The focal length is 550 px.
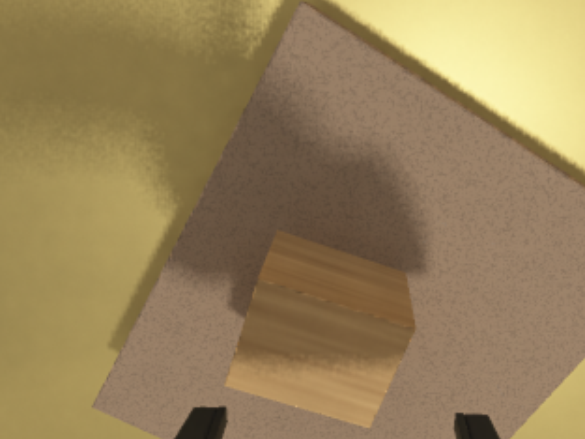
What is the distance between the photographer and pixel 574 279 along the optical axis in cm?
19.8

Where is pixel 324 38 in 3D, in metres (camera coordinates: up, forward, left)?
(0.058, 0.181, -0.011)

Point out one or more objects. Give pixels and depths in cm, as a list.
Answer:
- box [408,208]: 19.6 cm
- block [324,331]: 16.9 cm

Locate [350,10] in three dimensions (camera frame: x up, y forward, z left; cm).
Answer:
(7.9, 21.5, -2.3)

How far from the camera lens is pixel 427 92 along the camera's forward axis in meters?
0.183

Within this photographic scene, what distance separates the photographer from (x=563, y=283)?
19.9 cm

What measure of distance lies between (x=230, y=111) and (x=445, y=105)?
0.091 m

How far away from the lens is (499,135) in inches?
7.25

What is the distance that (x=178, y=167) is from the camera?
0.244 meters

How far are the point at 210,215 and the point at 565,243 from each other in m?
0.131

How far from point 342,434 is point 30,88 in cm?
19.3

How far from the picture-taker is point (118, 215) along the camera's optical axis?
255mm

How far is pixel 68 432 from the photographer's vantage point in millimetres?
301

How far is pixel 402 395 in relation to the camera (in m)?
0.223
